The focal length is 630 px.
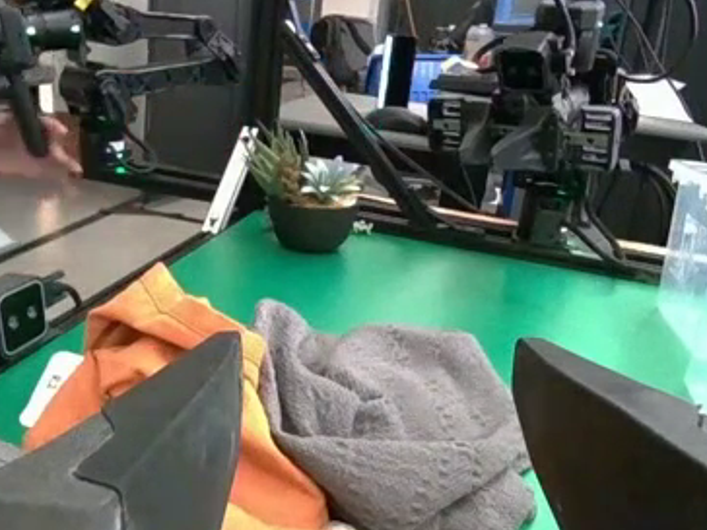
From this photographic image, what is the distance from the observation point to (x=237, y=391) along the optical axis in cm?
9.7

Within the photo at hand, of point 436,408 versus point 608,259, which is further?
point 608,259

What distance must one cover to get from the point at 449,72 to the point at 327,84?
0.526 ft

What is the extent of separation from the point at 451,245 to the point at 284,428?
52.1cm

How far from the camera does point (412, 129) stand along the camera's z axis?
1.11 metres

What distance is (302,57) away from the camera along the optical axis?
0.75 meters

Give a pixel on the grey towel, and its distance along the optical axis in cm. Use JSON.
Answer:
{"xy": [387, 414], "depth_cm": 31.8}

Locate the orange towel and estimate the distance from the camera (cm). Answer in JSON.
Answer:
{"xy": [162, 336], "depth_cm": 31.0}

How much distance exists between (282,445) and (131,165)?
81.7cm

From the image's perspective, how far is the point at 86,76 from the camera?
0.92 meters

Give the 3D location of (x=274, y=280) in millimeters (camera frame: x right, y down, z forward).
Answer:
(-78, 15, 620)

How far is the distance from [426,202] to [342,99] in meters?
0.17

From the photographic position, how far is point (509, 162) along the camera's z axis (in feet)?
1.85

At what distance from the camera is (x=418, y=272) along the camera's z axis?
693 millimetres

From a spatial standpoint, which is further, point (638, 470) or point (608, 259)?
point (608, 259)

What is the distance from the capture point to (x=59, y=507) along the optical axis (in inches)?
1.83

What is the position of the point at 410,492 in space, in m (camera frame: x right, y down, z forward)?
(0.026, 0.106, 0.300)

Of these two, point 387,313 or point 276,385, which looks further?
point 387,313

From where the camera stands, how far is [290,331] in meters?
0.35
